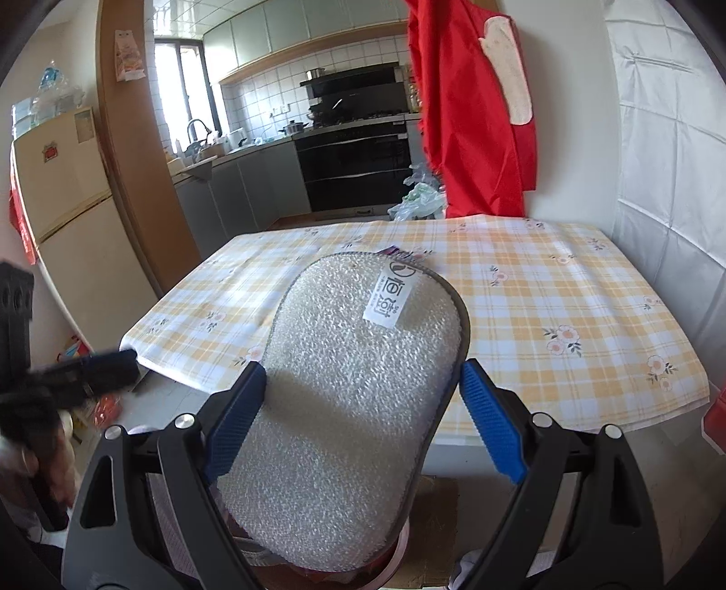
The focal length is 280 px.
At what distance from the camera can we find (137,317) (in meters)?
1.044

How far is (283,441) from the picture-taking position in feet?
0.324

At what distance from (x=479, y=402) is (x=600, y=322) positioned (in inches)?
15.83

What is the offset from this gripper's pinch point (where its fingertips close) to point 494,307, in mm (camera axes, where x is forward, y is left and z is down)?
(277, -204, -11)

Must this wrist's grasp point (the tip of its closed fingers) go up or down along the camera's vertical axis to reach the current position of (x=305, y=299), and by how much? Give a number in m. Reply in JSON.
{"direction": "up", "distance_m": 0.033}

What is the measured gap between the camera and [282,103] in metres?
2.255

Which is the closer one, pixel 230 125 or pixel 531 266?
pixel 531 266

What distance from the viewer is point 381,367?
106 millimetres

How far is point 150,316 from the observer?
581 millimetres

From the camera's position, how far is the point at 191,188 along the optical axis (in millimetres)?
1374

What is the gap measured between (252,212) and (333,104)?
118.1cm

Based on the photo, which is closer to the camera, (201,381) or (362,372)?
(362,372)

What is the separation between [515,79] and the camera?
415 millimetres

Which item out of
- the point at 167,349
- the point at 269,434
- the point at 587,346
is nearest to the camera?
the point at 269,434

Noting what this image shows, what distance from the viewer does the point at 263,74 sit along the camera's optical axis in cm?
207.9

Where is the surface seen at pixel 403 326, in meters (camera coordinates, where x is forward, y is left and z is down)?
(0.111, -0.016, 0.014)

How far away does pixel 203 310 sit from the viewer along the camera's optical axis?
549 mm

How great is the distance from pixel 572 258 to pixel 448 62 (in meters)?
0.528

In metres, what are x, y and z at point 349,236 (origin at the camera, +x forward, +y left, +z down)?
(0.729, 0.038, -0.143)

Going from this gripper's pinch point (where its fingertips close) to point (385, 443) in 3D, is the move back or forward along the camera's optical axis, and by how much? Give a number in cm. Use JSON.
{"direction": "back", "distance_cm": 3.5}

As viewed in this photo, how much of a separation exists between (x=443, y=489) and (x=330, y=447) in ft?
1.902

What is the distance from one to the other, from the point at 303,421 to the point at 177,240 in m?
1.515

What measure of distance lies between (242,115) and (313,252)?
2.747 m

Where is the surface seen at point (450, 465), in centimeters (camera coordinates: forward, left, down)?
(61.6, -23.3, 46.8)

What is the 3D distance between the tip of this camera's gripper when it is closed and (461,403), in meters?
0.214

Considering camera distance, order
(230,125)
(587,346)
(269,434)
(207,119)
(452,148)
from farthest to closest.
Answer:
(230,125) → (207,119) → (452,148) → (587,346) → (269,434)

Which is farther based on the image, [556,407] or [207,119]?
[207,119]
